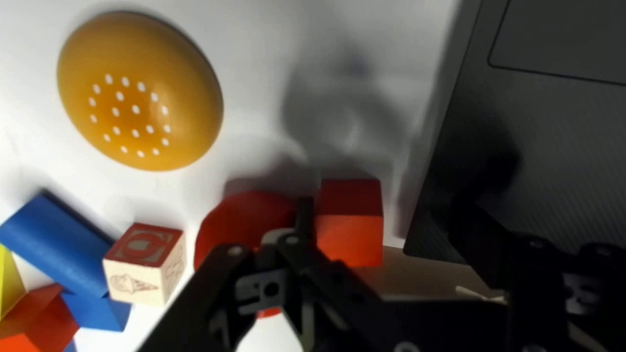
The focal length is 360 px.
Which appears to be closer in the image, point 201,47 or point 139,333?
point 201,47

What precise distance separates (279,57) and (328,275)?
86 millimetres

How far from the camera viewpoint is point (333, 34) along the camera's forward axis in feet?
0.434

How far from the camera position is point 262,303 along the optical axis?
0.117m

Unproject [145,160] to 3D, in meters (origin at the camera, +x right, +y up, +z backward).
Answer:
(-0.070, 0.007, -0.146)

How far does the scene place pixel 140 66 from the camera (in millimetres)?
126

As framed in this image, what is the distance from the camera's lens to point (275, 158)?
0.162 meters

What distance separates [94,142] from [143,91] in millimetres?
36

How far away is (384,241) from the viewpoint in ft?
0.598

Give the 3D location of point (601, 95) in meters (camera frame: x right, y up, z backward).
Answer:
(0.106, 0.031, -0.133)

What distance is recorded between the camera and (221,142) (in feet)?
0.525

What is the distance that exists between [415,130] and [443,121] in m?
0.011

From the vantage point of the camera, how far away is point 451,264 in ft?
0.567

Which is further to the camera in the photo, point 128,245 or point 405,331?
point 128,245

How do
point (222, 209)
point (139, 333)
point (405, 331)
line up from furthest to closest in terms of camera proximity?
1. point (139, 333)
2. point (222, 209)
3. point (405, 331)

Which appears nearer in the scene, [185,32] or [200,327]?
[200,327]

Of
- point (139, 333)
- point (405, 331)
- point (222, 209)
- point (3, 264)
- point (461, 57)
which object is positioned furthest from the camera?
point (139, 333)

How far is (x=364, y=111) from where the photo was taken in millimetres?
147

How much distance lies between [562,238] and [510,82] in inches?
3.28

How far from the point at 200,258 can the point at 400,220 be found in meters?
0.093

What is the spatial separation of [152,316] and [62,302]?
5.2cm

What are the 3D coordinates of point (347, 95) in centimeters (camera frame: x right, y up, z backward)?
(1.2, 3.3, -14.4)

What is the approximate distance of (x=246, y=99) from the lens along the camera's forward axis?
0.487 feet
